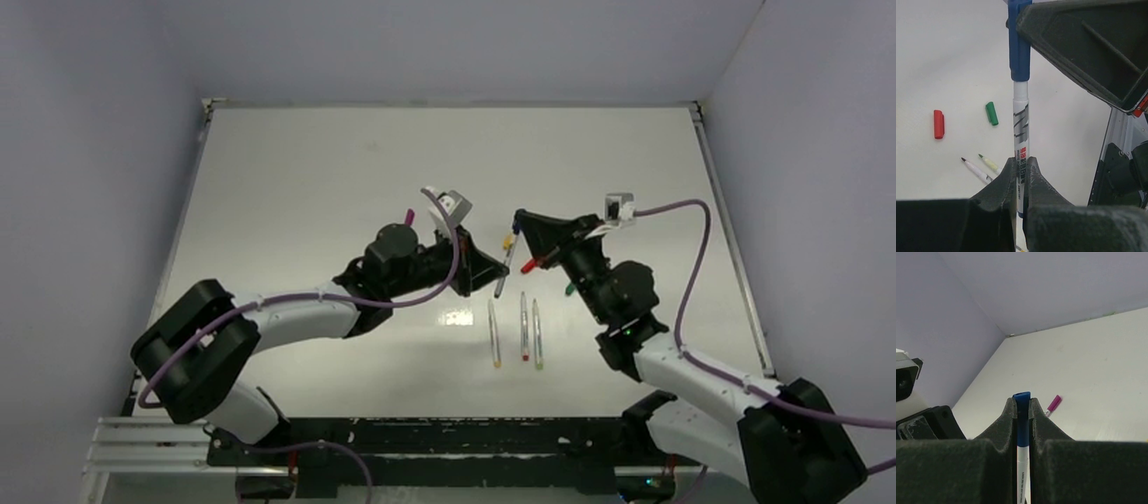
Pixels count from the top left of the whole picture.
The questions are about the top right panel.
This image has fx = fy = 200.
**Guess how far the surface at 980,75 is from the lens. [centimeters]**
Depth: 38.6 centimeters.

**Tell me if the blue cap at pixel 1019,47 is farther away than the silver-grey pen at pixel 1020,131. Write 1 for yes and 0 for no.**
0

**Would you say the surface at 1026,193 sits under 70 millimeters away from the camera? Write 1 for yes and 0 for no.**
0

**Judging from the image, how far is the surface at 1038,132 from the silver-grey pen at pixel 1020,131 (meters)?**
Estimated: 0.270 meters.

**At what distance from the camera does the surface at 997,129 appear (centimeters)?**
About 35.0 centimeters from the camera.

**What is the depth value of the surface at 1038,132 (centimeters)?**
39.6 centimeters from the camera.

